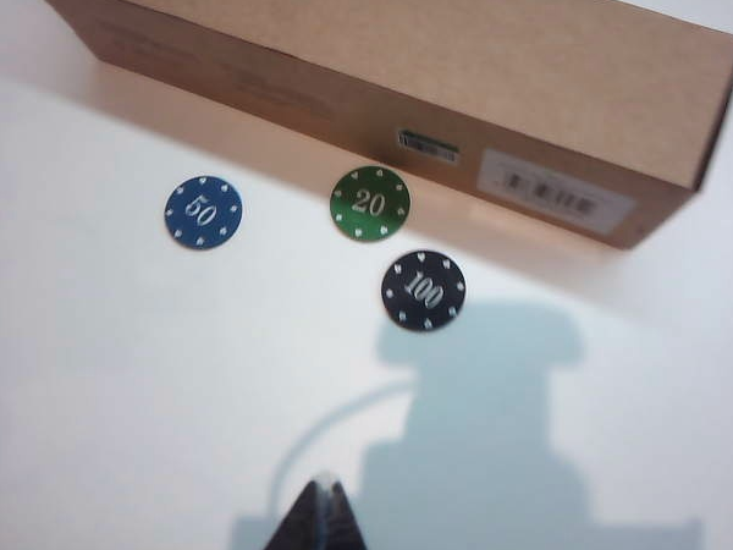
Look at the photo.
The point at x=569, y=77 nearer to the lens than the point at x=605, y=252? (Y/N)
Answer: Y
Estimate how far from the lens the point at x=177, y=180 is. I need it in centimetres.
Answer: 28.2
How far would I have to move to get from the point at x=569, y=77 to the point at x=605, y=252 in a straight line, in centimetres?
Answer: 8.8
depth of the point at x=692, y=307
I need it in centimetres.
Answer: 24.1
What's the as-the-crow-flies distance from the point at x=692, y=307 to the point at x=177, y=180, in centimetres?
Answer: 24.8
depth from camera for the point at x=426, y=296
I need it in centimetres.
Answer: 25.4
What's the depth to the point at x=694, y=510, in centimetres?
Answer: 22.5
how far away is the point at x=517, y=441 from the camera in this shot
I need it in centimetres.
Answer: 23.8
